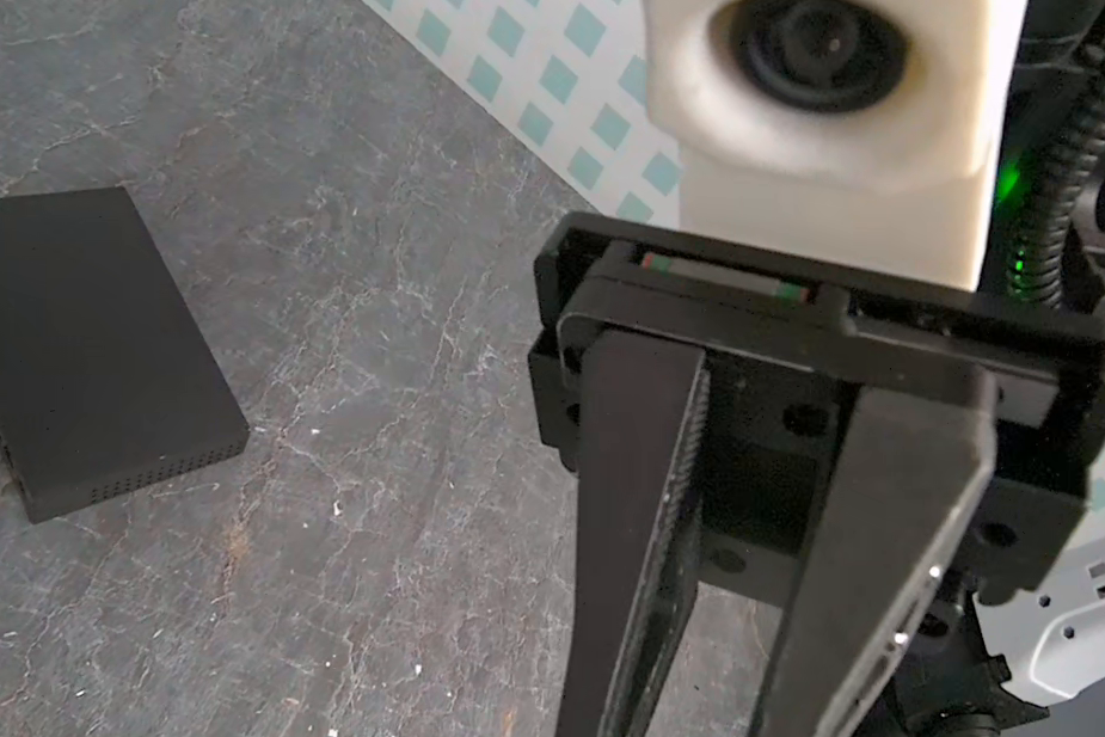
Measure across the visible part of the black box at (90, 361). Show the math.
Real span ≈ 16.2 cm
Opposite edges: (20, 197), (144, 485)
Span in the image = √((144 − 20)² + (485 − 197)²) = 314 px
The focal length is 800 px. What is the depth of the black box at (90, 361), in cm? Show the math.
Distance = focal length × real span / span in the image = 800 × 16.2 / 314 = 41.3 cm
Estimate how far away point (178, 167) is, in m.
0.509
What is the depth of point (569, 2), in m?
0.670
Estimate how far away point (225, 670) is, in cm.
38.1
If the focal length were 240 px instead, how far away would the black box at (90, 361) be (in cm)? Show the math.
Distance = focal length × real span / span in the image = 240 × 16.2 / 314 = 12.4 cm
